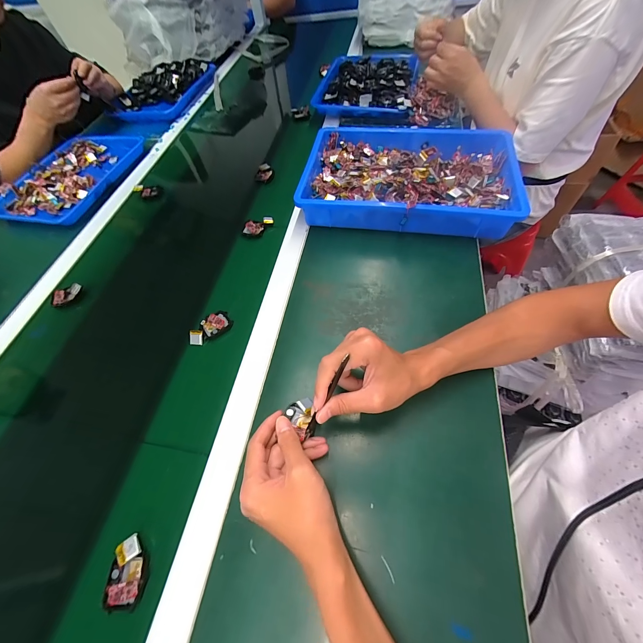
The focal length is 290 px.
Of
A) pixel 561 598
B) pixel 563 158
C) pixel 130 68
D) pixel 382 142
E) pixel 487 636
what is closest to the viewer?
pixel 487 636

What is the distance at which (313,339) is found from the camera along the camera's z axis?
41.9 centimetres

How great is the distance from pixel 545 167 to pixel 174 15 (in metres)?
1.15

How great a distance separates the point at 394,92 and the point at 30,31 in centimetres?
103.6

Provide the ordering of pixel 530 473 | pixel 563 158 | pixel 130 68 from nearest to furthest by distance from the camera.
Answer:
pixel 530 473, pixel 563 158, pixel 130 68

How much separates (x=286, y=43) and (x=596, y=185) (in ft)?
5.12

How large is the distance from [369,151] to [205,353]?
1.671ft

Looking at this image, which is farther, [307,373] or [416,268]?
[416,268]

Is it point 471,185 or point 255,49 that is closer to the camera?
point 471,185

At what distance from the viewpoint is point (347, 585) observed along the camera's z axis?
0.23m

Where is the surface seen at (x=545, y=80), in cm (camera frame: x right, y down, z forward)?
(43.4, -46.7, 55.6)

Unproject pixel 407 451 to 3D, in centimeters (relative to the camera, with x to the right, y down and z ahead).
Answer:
(10.1, 15.4, 34.0)

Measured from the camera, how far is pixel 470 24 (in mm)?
800

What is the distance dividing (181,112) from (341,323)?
0.84m

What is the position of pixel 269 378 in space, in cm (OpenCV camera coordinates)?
(-7.3, 7.9, 39.9)

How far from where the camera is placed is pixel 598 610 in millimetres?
235

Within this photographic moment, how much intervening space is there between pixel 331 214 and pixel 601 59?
21.10 inches

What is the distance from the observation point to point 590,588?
244 mm

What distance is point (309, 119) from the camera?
2.486 feet

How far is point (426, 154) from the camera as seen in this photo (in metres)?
0.51

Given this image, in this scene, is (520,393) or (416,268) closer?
(416,268)

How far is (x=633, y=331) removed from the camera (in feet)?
0.97

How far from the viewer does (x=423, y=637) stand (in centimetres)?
25.3
